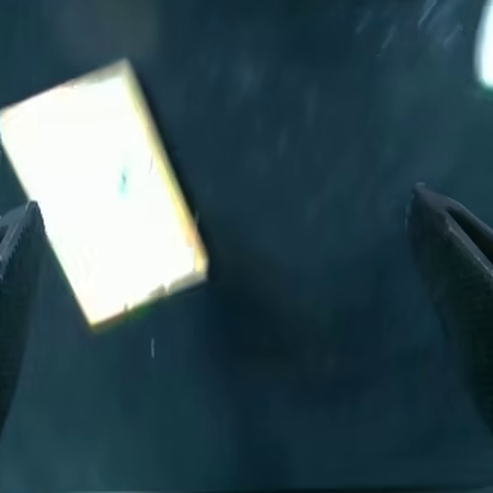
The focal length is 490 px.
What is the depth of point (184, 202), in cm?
23.5
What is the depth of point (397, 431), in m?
0.268
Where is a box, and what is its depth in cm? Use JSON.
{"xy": [104, 192], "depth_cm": 22.9}
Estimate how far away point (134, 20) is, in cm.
21.7
